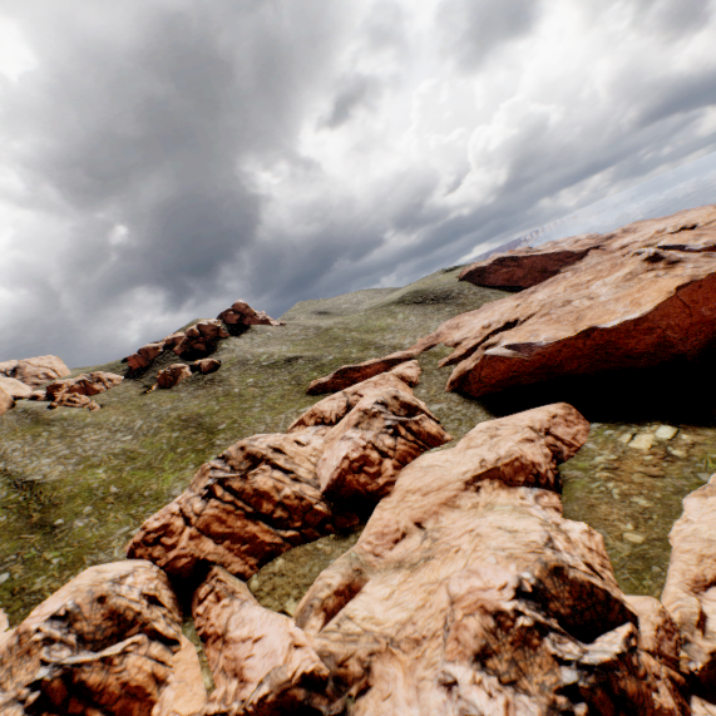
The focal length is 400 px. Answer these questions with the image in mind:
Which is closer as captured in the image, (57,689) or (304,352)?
(57,689)

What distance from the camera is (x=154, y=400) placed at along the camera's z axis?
69.5m

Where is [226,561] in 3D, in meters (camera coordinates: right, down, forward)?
(-10.61, 16.45, 31.78)

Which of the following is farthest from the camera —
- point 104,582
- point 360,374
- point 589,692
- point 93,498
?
point 360,374

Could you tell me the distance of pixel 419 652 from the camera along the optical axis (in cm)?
2068

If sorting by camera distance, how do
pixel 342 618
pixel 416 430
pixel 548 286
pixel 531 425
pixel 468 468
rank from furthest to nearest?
pixel 548 286 → pixel 416 430 → pixel 531 425 → pixel 468 468 → pixel 342 618

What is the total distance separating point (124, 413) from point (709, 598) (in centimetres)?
7338

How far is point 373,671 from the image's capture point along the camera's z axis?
21108 mm

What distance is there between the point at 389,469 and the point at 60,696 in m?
26.2

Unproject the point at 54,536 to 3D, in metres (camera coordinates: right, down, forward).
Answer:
(-31.03, 18.32, 40.04)

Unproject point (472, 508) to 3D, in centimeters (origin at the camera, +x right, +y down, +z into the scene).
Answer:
(873, 1164, 3076)

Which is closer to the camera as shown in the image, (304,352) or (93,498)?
(93,498)

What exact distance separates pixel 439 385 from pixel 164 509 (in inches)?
1415

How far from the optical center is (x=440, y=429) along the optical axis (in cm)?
4435

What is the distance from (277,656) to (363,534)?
37.2ft

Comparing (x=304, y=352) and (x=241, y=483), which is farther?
(x=304, y=352)

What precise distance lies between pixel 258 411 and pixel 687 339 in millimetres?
52636

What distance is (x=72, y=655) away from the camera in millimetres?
23064

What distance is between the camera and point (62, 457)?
5402cm

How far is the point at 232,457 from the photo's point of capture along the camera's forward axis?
39.0 m

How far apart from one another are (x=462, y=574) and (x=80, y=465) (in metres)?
51.3

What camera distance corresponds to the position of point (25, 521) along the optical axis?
42.6m

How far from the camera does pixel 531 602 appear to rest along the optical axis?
62.5ft
